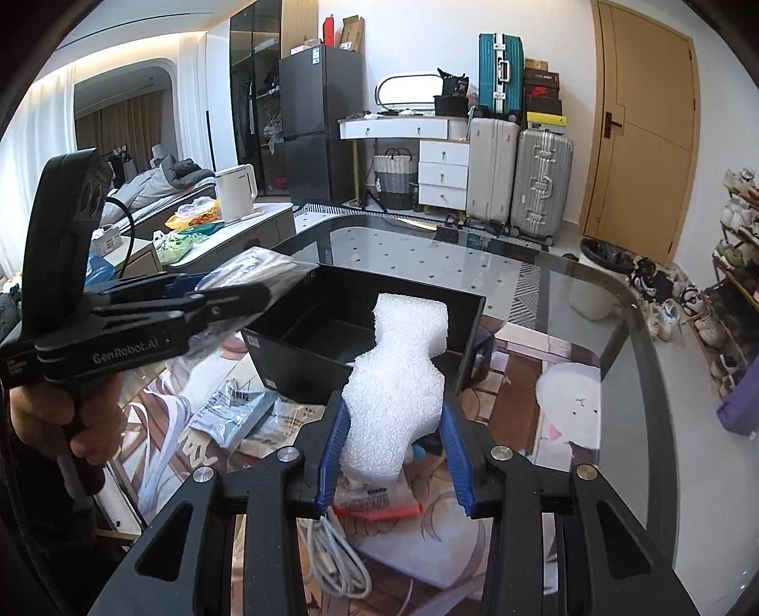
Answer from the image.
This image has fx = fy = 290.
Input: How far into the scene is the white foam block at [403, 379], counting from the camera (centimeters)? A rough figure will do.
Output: The white foam block at [403, 379] sits about 12 cm away.
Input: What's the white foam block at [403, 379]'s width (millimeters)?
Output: About 39 mm, judging by the image.
